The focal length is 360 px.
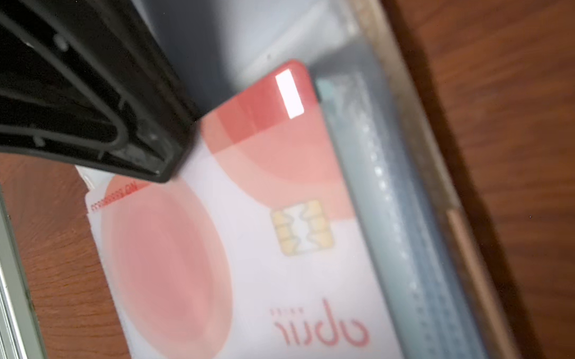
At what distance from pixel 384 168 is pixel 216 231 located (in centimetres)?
4.4

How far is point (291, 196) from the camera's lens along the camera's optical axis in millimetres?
77

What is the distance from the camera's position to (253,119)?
0.259 feet

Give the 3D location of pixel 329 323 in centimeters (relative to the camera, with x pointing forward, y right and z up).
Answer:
(7.7, 0.8, -2.9)

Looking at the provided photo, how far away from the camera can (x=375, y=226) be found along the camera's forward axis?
2.76 inches

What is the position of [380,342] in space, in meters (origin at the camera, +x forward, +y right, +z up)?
(0.072, 0.017, -0.030)

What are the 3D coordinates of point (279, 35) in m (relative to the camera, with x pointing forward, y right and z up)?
(0.073, -0.002, 0.026)

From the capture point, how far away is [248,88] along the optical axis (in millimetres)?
78

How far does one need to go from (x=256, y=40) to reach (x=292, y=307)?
2.17 inches

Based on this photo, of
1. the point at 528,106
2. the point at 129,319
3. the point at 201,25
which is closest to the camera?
the point at 528,106

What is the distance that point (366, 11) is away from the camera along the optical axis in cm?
6.6

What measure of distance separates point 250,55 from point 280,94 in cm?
1.2

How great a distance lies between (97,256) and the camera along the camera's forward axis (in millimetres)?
130

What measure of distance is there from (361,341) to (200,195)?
4.9 centimetres

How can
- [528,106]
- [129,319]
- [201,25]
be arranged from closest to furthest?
[528,106] < [201,25] < [129,319]

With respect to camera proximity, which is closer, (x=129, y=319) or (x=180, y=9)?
(x=180, y=9)

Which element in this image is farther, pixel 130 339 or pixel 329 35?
pixel 130 339

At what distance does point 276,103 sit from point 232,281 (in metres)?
0.043

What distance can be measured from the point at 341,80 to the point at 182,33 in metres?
0.045

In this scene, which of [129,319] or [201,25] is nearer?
[201,25]

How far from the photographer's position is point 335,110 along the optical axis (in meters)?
0.070

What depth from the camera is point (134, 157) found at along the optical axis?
0.087m

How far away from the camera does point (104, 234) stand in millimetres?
119
